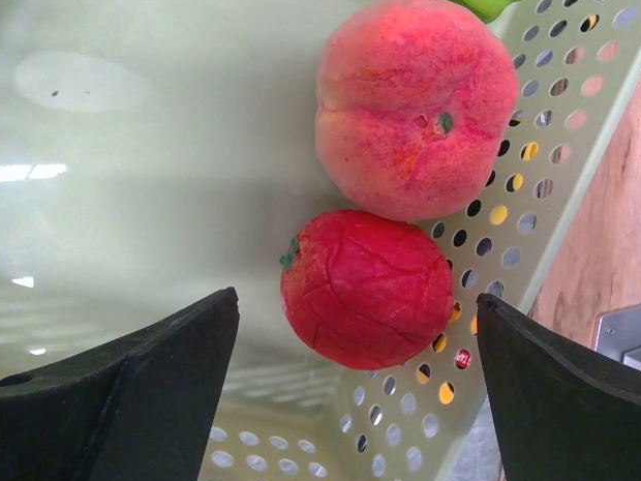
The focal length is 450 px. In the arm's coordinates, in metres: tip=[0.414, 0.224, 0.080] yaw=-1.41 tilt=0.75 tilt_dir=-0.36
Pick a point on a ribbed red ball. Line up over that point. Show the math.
Ribbed red ball: pixel (367, 288)
Where the gripper would land: (345, 293)
Offset right in the image ≈ 0.007 m
Offset up in the image ≈ 0.002 m
Image right, in the arm's axes = (cos(yaw), sin(yaw)) = (cos(-1.41), sin(-1.41)) = (0.160, -0.987)
Image up, in the arm's axes = (-sin(yaw), cos(yaw)) = (0.987, 0.160)
Move = offset right * image right + offset up * image up = 0.007 * (0.160, -0.987) + 0.002 * (0.987, 0.160) = (0.003, -0.007) m
Goal = tip + move = (0.414, 0.224) + (0.003, -0.007) = (0.417, 0.217) m
Length of the move = sqrt(0.003^2 + (-0.007)^2) = 0.008 m
Lined up before the move (within 0.02 m)? 0.008 < 0.02, so yes
